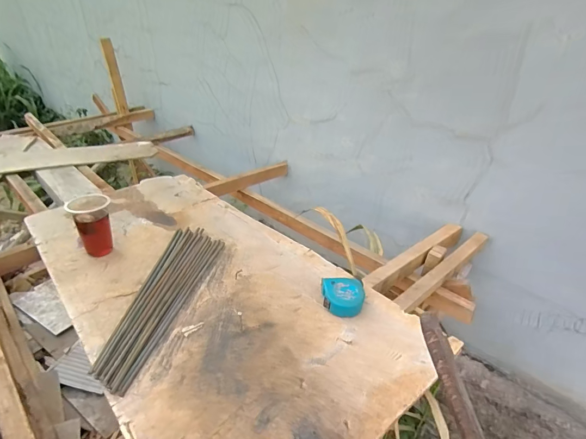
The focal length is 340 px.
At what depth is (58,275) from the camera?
0.72 m

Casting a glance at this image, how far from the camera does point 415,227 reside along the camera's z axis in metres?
1.29

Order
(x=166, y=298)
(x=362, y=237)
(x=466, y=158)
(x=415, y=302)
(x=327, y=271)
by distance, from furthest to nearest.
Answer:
1. (x=362, y=237)
2. (x=466, y=158)
3. (x=415, y=302)
4. (x=327, y=271)
5. (x=166, y=298)

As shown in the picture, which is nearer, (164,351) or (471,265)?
(164,351)

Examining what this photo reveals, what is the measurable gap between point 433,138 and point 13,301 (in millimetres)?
2393

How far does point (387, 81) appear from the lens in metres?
1.14

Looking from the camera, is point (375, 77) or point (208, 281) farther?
point (375, 77)

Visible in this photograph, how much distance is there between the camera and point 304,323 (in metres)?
0.64

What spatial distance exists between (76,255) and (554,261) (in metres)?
1.29

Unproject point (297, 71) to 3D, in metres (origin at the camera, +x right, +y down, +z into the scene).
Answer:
(0.016, -0.603, 1.394)

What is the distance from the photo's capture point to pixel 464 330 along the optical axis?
4.239 feet

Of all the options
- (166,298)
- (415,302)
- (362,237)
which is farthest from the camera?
(362,237)

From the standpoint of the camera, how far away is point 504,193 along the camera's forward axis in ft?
3.42

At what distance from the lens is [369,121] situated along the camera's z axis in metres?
1.24

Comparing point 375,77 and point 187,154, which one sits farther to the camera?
point 187,154

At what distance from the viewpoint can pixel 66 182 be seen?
45.68 inches

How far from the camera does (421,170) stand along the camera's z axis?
3.931 feet

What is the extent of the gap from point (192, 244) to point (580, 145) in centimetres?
100.0

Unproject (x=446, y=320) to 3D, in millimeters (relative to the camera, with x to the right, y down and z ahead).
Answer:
(561, 372, 1293)

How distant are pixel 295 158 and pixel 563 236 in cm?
100.3

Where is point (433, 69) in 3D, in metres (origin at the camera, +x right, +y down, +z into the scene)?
(0.416, -0.450, 1.046)

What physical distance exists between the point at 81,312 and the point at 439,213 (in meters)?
1.09

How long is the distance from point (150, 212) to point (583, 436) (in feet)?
4.91
